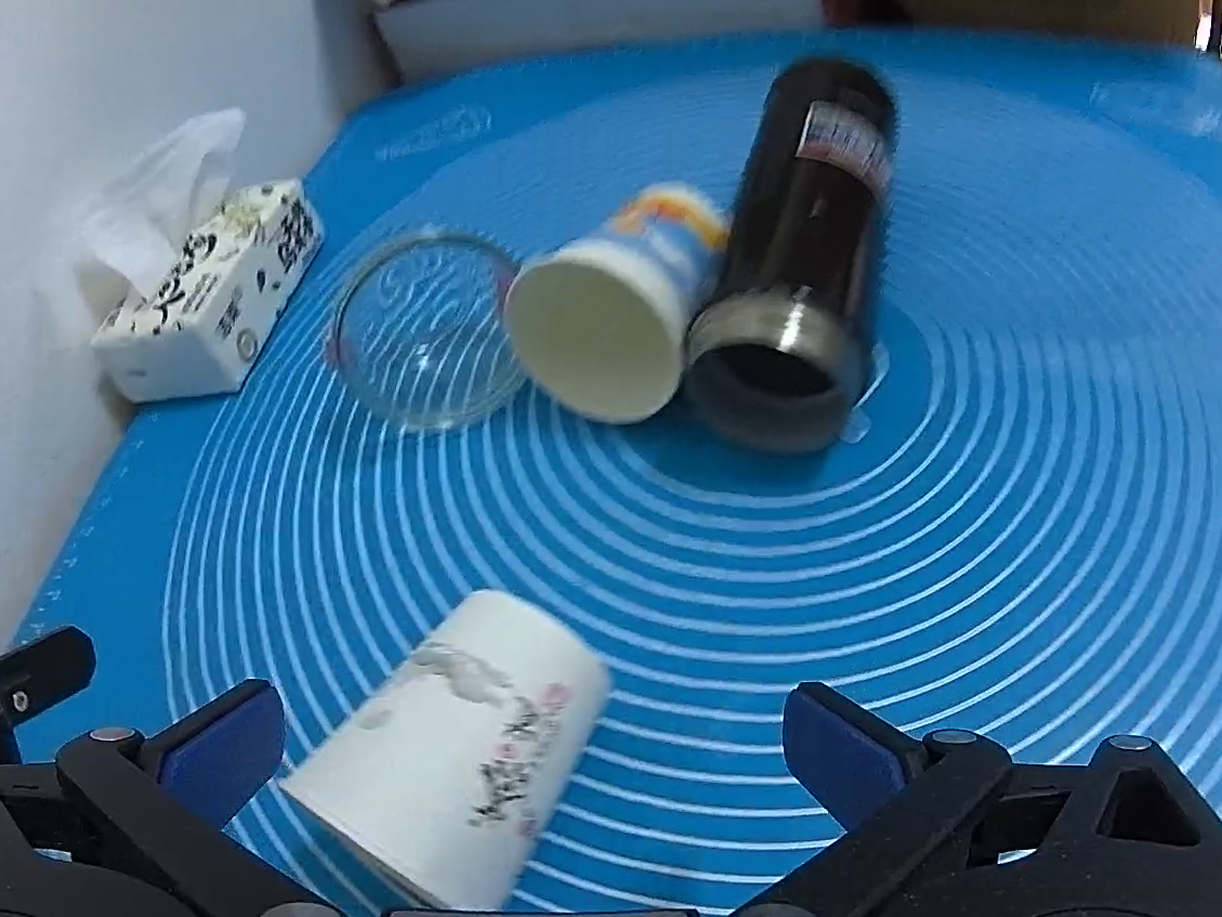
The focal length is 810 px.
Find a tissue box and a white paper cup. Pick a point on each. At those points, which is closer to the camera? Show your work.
Tissue box: at (189, 336), depth: about 38.1 cm
White paper cup: at (442, 781), depth: about 18.8 cm
Compare the depths: 18.8 < 38.1
Answer: white paper cup
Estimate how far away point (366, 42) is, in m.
0.625
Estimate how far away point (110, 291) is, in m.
0.423
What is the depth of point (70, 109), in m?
0.376
